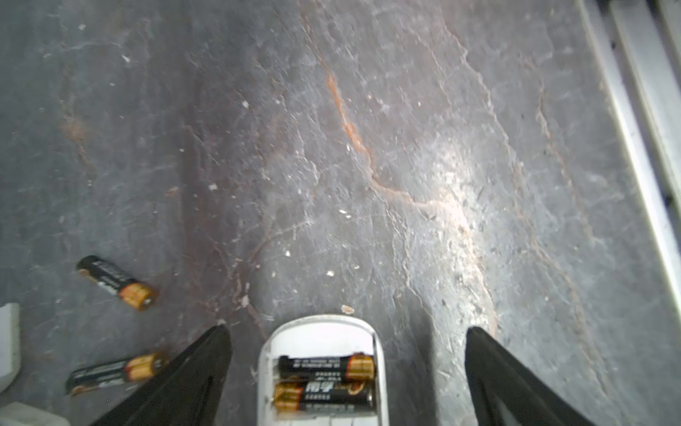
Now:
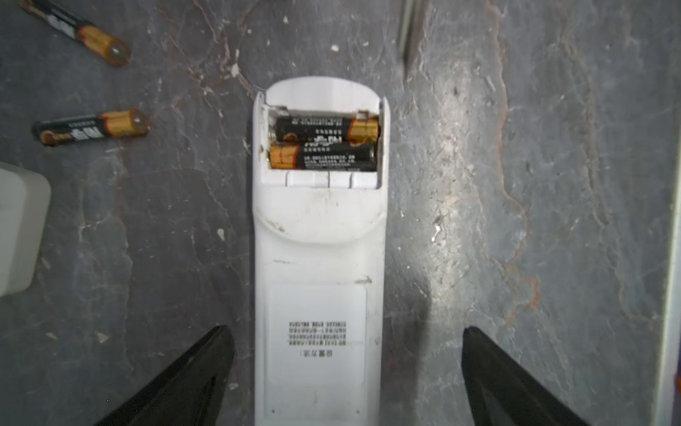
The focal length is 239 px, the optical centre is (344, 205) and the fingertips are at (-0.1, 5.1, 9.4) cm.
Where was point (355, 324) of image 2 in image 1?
out of view
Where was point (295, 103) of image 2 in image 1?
[296, 352]
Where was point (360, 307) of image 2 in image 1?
out of view
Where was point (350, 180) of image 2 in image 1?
[351, 424]
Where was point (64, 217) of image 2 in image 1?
out of view
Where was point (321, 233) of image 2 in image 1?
out of view
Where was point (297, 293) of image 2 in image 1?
out of view
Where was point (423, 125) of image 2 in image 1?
[418, 339]
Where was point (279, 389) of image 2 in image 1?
out of view
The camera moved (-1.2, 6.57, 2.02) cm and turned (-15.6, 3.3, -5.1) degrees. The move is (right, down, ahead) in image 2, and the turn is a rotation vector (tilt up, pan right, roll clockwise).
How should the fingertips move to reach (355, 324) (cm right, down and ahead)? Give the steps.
In image 1: out of view, so can't triangulate
Estimated depth ~ 9.8 cm
Right of the camera ~ 0.4 cm
Down from the camera ~ 4.6 cm
From the fingertips = (right, down, depth) - fingertips = (0.4, 4.6, 9.8) - (-0.1, 5.1, 9.4) = (0.5, -0.5, 0.4) cm
Would closing now pinch that exact spot? maybe
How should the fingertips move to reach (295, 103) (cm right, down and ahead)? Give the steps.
In image 1: (296, 352)
Lens distortion: small, but non-square pixels can throw off triangulation
Estimated depth ~ 9.6 cm
Right of the camera ~ -2.0 cm
Down from the camera ~ -3.8 cm
From the fingertips = (right, down, depth) - fingertips = (-2.0, -3.8, 9.6) - (-0.1, 5.1, 9.4) = (-1.9, -8.9, 0.2) cm
Would closing now pinch that exact spot? no
